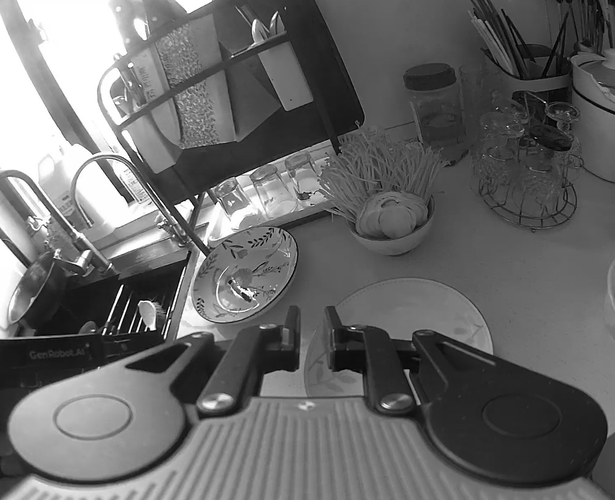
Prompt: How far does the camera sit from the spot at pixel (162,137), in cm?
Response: 38.8 centimeters.

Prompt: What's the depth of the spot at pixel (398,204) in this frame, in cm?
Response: 32.6 centimeters.

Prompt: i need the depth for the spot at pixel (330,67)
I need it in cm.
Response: 41.4 centimeters.

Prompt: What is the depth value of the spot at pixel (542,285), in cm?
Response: 28.4 centimeters.

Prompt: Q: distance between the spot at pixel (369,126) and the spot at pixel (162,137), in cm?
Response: 37.3 centimeters.

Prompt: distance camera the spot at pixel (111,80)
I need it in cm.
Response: 31.3 centimeters.

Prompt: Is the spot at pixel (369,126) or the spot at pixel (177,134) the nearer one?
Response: The spot at pixel (177,134).

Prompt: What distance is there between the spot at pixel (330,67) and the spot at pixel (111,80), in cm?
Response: 33.4 centimeters.

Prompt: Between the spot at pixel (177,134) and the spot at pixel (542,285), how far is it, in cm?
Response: 52.1 centimeters.

